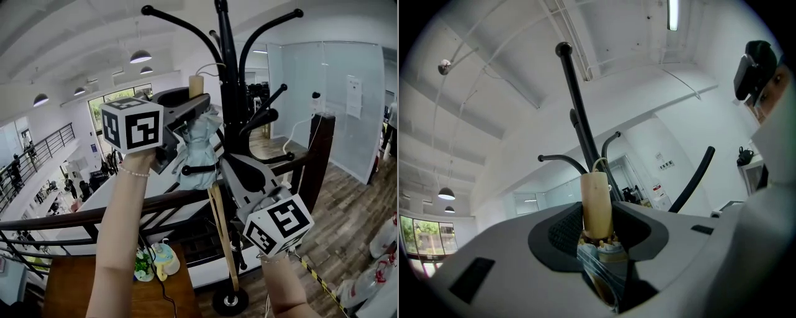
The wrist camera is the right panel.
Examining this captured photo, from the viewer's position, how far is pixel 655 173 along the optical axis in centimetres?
198.0

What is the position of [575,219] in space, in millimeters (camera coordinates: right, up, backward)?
(-20, -59, -78)

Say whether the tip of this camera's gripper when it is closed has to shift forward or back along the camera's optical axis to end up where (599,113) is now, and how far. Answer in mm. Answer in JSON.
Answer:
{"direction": "forward", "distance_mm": 1143}

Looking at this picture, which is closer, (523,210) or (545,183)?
(523,210)

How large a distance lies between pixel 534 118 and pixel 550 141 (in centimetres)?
91.9

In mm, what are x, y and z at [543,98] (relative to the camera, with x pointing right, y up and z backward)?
(-1139, 1299, -1684)

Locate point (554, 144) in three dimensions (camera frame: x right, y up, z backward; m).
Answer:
(-0.614, 0.192, -1.303)

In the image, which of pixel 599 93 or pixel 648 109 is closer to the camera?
pixel 648 109

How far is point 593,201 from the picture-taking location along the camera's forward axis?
0.293 feet

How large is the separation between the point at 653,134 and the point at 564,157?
1.63m

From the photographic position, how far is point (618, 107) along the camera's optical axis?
120.9cm

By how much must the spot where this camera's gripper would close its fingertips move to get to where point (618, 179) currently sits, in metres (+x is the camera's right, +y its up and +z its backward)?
(1.457, -1.393, -5.959)

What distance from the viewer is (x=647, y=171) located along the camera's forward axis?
2.51 metres

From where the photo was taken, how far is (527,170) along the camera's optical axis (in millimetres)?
1311

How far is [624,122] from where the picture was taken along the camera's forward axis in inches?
43.76

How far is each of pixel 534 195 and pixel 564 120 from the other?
302.5cm

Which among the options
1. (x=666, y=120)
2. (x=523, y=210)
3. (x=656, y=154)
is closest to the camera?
(x=666, y=120)

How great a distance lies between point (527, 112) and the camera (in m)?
1.73

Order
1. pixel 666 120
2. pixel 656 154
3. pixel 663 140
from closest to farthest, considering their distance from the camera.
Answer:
1. pixel 666 120
2. pixel 663 140
3. pixel 656 154

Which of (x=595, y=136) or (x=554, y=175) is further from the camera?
(x=554, y=175)

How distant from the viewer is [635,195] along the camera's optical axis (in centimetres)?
512.7

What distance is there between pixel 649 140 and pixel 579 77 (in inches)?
71.41

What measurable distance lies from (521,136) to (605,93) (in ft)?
6.12

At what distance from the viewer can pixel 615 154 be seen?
10.176ft

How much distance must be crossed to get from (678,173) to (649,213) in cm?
157.9

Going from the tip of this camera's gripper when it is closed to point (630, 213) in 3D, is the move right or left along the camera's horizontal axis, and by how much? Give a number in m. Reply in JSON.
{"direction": "right", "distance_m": 0.020}

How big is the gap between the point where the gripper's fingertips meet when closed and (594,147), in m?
0.08
